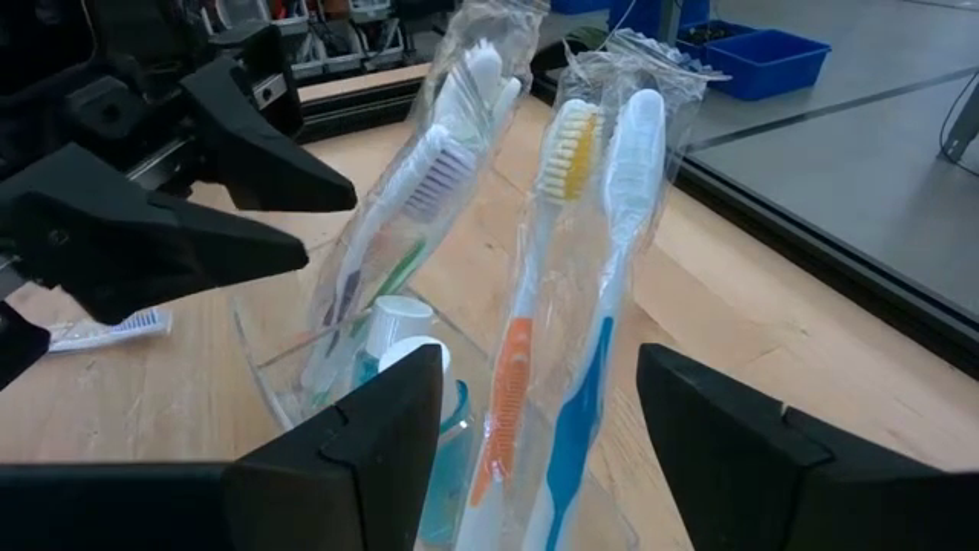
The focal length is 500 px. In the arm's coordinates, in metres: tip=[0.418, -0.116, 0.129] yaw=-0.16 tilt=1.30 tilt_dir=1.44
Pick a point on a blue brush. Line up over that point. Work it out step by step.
Blue brush: at (583, 401)
Going straight down, the gripper lands at: (545, 491)
Gap right in the image: about 0.011 m
Gap up in the image: about 0.012 m
Image right, in the arm's axes = (cos(yaw), sin(yaw)) = (cos(-0.16), sin(-0.16)) = (0.987, -0.159)
Image up, in the arm's axes = (-sin(yaw), cos(yaw)) = (0.159, 0.987)
Move = gap right * image right + gap up * image up = 0.011 * (0.987, -0.159) + 0.012 * (0.159, 0.987) = (0.013, 0.010) m
Target = tip + move = (0.418, -0.116) + (0.013, 0.010) = (0.431, -0.106) m
Distance to move = sqrt(0.013^2 + 0.010^2) = 0.016 m
Lined up before moving (within 0.02 m)? 0.016 < 0.02, so yes
